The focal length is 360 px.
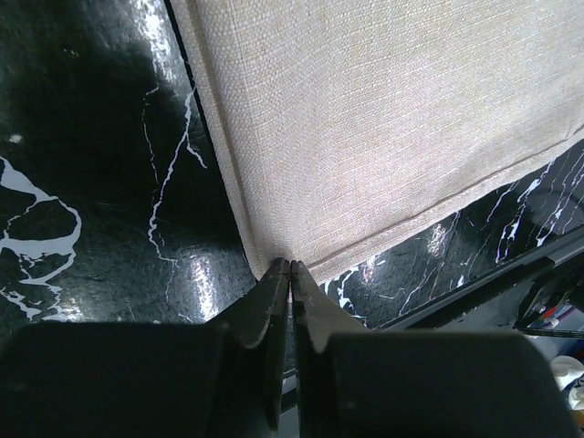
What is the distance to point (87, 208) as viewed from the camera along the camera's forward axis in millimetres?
105

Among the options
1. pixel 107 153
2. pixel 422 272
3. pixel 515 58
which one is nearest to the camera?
pixel 107 153

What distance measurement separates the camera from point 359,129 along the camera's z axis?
13.4 centimetres

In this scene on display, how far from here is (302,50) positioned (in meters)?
0.106

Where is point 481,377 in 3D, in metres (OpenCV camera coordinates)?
(0.017, 0.014, 0.031)

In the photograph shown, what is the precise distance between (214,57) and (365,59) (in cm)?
5.3

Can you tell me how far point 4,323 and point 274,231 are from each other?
9.2 cm

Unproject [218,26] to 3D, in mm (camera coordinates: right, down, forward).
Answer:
(-19, -51, 92)

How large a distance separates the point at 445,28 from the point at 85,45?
0.392ft

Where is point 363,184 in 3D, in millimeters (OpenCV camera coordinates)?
(30, -16, 151)

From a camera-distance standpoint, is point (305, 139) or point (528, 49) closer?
point (305, 139)

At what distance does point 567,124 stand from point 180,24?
22.5 centimetres

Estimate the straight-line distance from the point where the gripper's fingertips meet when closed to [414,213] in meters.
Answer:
0.074

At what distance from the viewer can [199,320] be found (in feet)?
0.267

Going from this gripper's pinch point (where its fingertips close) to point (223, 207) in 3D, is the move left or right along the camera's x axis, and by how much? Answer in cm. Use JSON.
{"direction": "left", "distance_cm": 2.3}

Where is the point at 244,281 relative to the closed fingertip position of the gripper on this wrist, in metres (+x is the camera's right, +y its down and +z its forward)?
(-0.019, 0.006, 0.005)

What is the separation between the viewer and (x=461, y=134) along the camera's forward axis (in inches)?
6.55

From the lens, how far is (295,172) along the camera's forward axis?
0.128 meters

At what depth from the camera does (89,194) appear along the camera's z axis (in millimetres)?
103

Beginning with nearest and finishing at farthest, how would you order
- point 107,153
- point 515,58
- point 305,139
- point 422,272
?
1. point 107,153
2. point 305,139
3. point 515,58
4. point 422,272

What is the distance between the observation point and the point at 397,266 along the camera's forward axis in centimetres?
21.2

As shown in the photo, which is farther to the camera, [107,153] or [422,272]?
[422,272]

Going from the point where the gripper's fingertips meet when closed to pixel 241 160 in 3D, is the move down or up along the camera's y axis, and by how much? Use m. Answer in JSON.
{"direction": "up", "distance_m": 0.039}

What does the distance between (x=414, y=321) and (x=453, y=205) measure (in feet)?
0.388

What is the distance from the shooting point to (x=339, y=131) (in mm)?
130

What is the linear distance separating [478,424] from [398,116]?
0.424 ft
